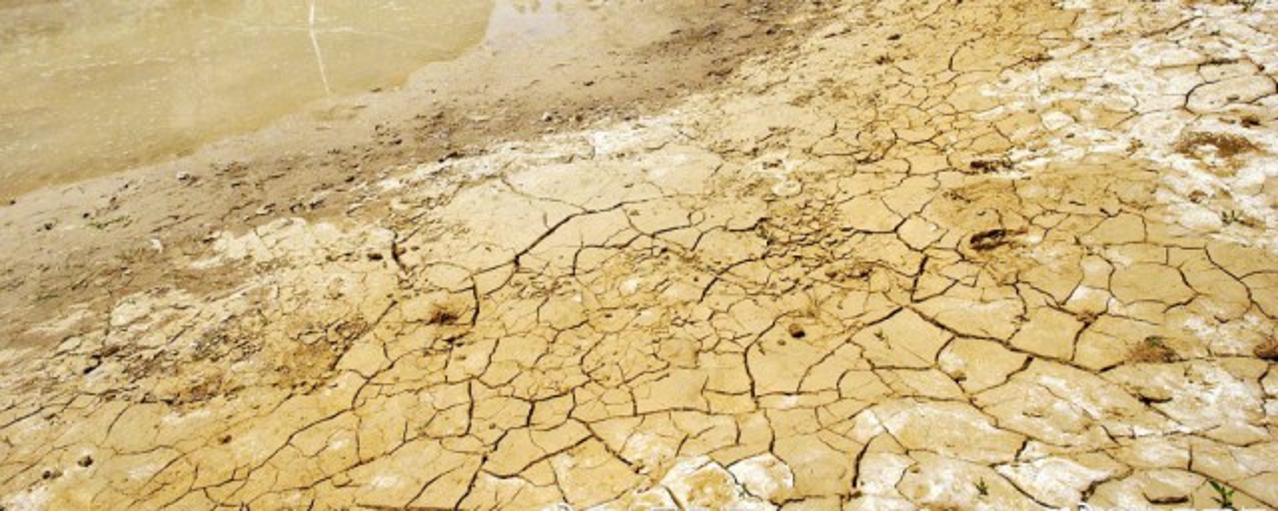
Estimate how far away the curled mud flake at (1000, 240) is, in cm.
286.1
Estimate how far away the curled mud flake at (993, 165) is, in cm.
324.8
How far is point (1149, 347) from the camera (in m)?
2.26
